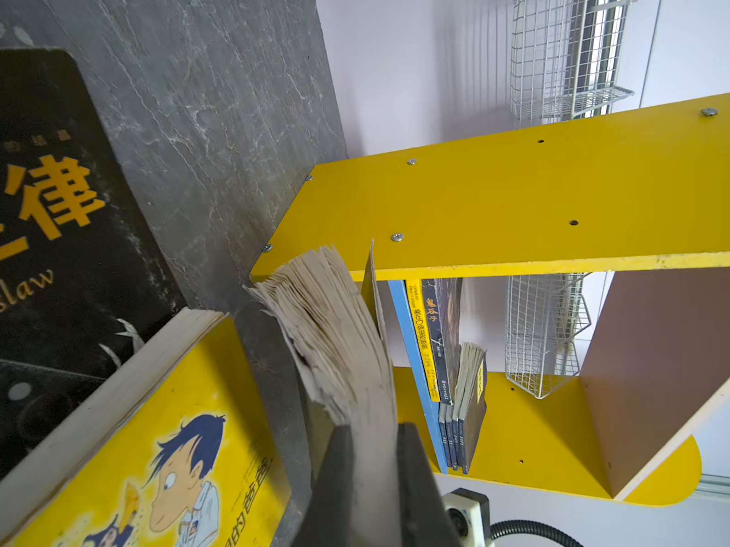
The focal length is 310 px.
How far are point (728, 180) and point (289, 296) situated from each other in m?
0.31

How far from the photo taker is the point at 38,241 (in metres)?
0.12

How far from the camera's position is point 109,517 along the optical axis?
0.13 metres

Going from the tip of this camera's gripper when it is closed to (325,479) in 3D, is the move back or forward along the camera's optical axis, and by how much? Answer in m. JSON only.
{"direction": "back", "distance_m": 0.024}

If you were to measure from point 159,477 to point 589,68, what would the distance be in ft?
1.99

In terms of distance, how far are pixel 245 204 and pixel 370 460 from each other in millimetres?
263

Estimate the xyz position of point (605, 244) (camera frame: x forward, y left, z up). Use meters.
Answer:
(0.205, -0.162, 0.018)

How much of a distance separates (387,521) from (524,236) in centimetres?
21.5

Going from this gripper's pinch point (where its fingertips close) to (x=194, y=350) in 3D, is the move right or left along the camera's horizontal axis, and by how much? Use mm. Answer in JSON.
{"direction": "left", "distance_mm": 87}

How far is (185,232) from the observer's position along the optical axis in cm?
22.9

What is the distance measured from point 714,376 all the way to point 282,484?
38.6 cm

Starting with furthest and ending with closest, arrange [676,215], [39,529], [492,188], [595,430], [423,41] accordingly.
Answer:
1. [595,430]
2. [423,41]
3. [492,188]
4. [676,215]
5. [39,529]

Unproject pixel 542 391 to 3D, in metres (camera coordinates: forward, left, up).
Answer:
(0.607, -0.351, -0.218)

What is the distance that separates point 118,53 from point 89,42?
0.053 feet

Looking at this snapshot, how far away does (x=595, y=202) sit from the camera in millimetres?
233

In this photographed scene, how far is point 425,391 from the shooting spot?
0.37 metres

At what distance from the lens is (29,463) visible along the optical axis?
0.376 feet

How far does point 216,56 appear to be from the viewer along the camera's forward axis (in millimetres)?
264

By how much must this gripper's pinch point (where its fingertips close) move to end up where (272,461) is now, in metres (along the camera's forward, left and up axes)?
(0.146, 0.072, -0.087)

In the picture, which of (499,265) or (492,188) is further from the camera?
(492,188)

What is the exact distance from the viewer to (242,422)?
0.663 feet

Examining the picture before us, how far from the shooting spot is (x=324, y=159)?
46.1 centimetres

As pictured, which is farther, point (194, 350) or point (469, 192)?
point (469, 192)

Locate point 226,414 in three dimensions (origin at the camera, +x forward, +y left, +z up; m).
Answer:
(0.186, 0.083, -0.079)

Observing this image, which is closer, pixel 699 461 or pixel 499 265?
pixel 499 265

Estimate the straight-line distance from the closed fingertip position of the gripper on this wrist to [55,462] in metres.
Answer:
0.12

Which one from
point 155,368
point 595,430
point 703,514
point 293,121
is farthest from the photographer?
point 703,514
